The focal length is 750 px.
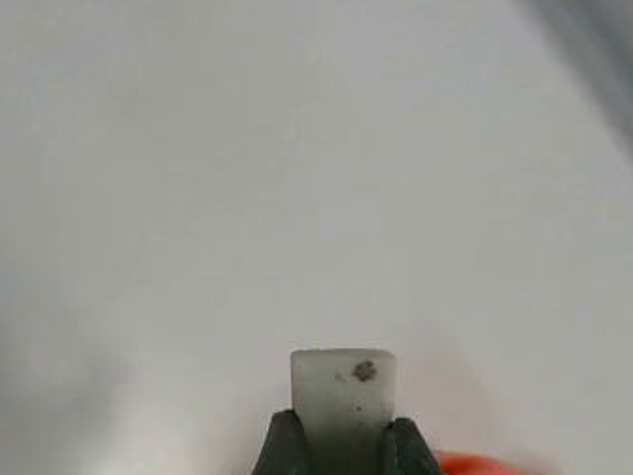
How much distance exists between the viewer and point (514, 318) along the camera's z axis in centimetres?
44.7

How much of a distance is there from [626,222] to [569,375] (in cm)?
12.0

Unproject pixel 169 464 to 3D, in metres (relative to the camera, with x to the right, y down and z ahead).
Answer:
(-0.070, 0.108, 0.349)

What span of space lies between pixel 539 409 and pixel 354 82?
0.737 ft

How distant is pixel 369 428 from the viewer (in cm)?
13.8

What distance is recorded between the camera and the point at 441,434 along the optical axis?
1.349 feet

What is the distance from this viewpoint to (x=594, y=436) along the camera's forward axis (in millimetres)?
456

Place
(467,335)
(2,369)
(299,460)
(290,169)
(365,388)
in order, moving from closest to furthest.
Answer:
(299,460) < (365,388) < (2,369) < (290,169) < (467,335)

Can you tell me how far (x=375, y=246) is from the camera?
417 mm

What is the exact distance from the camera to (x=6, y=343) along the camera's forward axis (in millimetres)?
332

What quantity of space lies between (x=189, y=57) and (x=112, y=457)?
0.201m

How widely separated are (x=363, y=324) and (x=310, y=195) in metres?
0.075

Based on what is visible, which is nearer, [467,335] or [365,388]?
[365,388]

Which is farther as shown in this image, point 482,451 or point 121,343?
point 482,451

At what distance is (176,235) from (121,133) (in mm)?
55

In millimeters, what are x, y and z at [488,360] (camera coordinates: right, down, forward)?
(102, 73, 434)

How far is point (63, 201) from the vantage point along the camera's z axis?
0.354m

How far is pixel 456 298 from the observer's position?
433 millimetres

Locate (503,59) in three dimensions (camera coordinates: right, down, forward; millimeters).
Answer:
(120, -113, 482)

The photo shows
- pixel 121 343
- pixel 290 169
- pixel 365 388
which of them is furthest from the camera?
pixel 290 169

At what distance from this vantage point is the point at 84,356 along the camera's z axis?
1.127ft

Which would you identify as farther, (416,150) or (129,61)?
(416,150)

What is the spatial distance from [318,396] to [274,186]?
26.7cm
